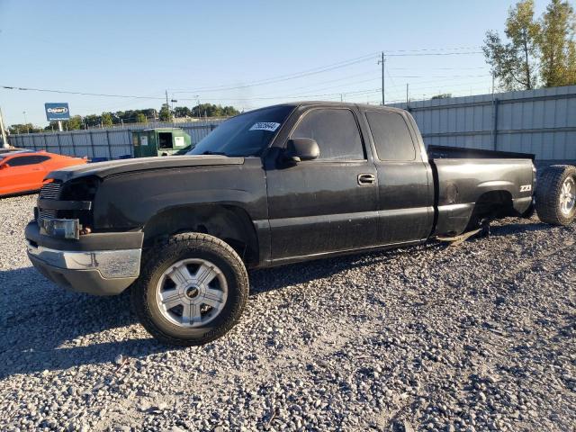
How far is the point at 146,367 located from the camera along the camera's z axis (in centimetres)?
298

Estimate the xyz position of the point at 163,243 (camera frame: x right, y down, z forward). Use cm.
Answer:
(-91, 20, 321)

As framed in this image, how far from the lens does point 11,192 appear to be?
43.1ft

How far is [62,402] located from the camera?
2.62m

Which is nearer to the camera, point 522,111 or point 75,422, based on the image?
point 75,422

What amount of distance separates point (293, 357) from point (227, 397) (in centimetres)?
61

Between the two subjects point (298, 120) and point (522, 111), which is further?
point (522, 111)

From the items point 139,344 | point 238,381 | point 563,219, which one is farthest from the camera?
point 563,219

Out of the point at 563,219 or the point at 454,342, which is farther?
the point at 563,219

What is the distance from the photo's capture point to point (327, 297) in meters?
4.13

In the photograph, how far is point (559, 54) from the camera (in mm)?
32125

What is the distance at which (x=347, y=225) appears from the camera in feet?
13.2

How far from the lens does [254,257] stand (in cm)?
377

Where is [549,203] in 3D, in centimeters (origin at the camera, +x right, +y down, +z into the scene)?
(370, -17, 620)

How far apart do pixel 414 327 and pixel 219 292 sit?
5.06 feet

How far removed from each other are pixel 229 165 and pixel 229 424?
1.91 m

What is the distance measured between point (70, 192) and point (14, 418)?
4.88ft

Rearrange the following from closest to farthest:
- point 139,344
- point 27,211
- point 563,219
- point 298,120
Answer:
point 139,344 < point 298,120 < point 563,219 < point 27,211

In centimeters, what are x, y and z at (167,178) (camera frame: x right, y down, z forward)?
(-88, -28, 322)

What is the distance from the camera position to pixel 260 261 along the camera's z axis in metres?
3.73

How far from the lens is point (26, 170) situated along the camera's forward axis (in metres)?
13.4

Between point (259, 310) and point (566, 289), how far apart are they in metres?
2.86

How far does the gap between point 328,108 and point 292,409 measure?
2759 mm
